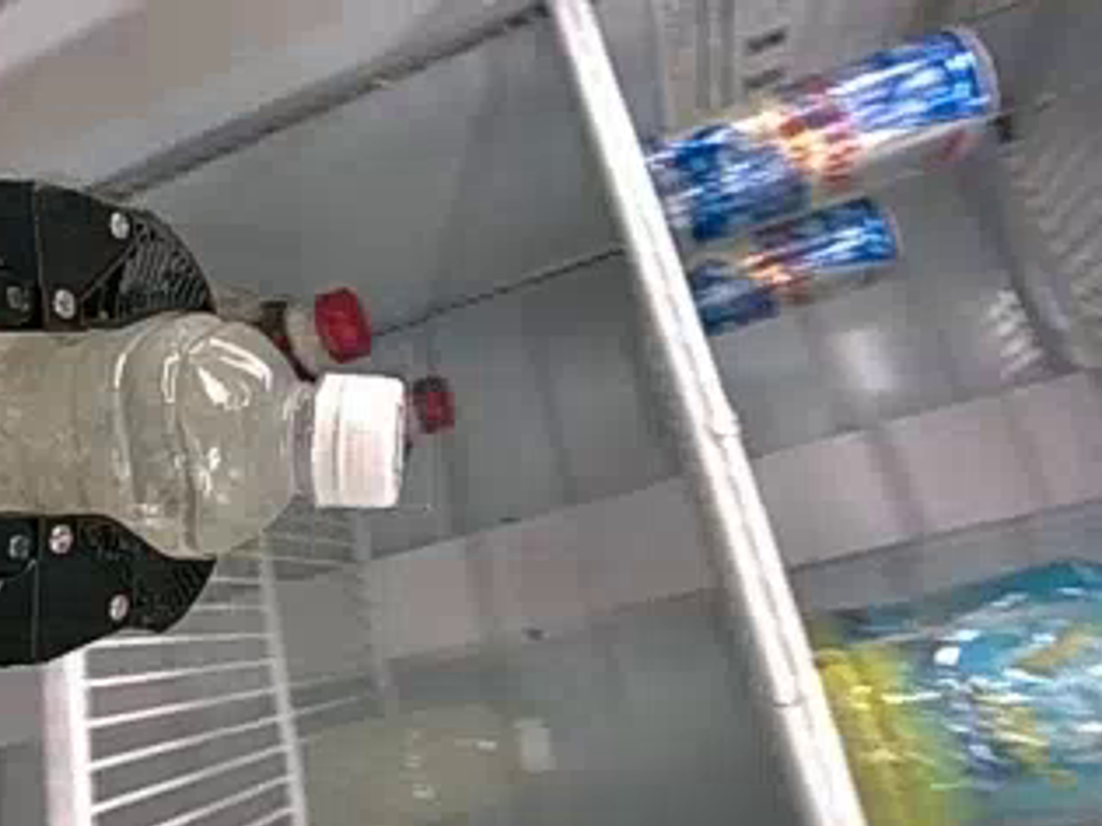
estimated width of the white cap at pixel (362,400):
2 cm
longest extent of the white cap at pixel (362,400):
3 cm
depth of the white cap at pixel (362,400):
16 cm
